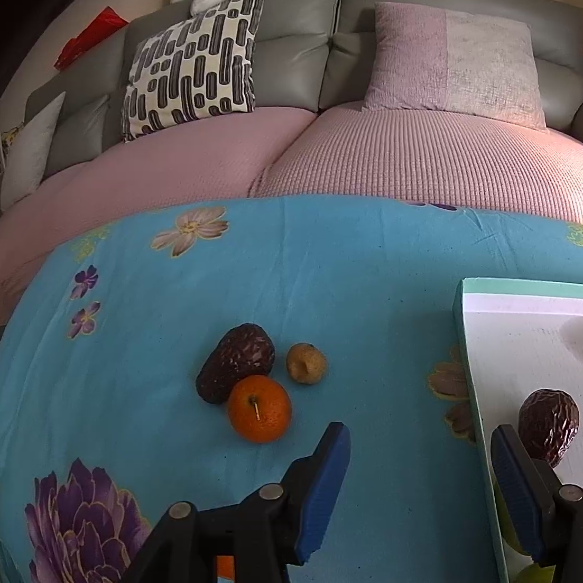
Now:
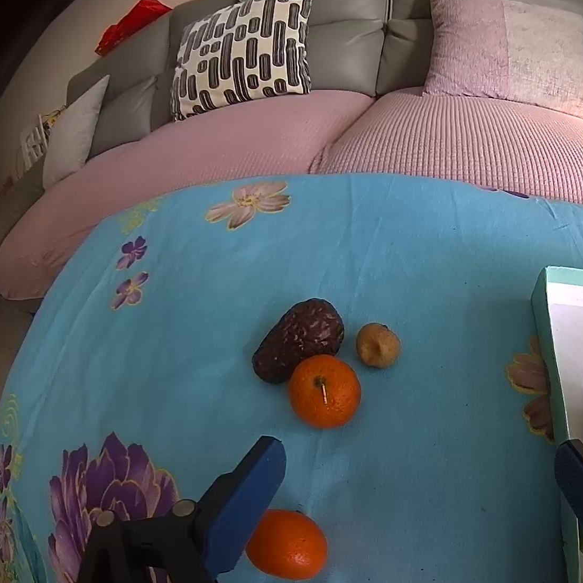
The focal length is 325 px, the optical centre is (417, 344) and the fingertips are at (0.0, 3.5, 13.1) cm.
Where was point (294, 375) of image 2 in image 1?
[231, 395]
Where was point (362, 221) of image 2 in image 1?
[293, 246]
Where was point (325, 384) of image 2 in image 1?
[257, 402]
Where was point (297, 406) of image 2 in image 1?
[235, 423]
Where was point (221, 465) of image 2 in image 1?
[173, 483]
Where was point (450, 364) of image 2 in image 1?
[373, 377]
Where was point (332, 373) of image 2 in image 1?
[263, 392]
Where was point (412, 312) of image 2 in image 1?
[338, 331]
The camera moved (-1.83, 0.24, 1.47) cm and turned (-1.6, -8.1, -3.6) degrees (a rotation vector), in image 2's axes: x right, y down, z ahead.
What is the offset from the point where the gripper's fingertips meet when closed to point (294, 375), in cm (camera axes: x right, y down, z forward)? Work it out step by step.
In image 1: (231, 395)
Lens distortion: too large to triangulate
Estimated depth ≈ 14.8 cm
Right of the camera ≈ -5.9 cm
Down from the camera ≈ 1.5 cm
From the fingertips = (right, down, depth) − fingertips = (-5.9, 1.5, 14.8) − (0.0, 3.5, 13.1) = (-5.9, -2.0, 1.7) cm
Between the fingers? no
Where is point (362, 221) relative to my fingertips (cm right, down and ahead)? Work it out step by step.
In image 1: (293, 246)
Lens distortion: too large to triangulate
Estimated depth ≈ 24.6 cm
Right of the camera ≈ -4.4 cm
Down from the camera ≈ -9.9 cm
From the fingertips = (right, down, depth) − fingertips = (-4.4, -9.9, 24.6) − (0.0, 3.5, 13.1) = (-4.4, -13.4, 11.5) cm
Between the fingers? no
